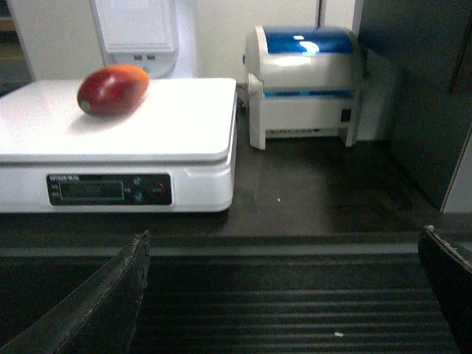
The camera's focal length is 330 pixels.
Q1. Compute the distance along the gripper's forward axis from the finger tips to the scale @ (150, 168).
(A) 319 mm
(B) 474 mm
(C) 215 mm
(D) 144 mm
A1. C

Q2. Do you need to move left to be aligned with the scale @ (150, 168)?
(A) Yes
(B) No
A2. A

